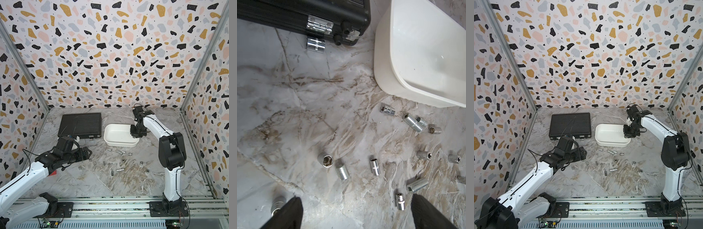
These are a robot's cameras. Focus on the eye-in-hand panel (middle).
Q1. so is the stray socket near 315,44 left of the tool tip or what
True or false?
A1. True.

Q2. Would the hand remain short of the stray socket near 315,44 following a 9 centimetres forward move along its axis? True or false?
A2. True.

